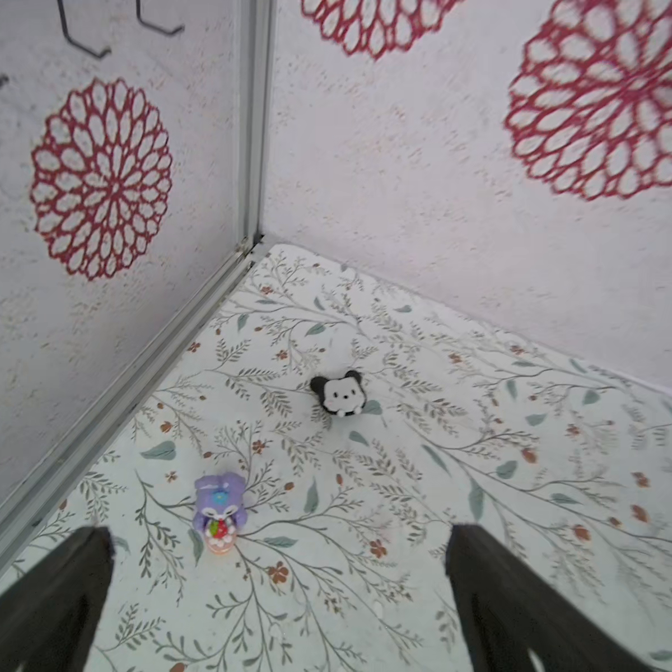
the black-and-white toy from gripper fingertips:
316 mm
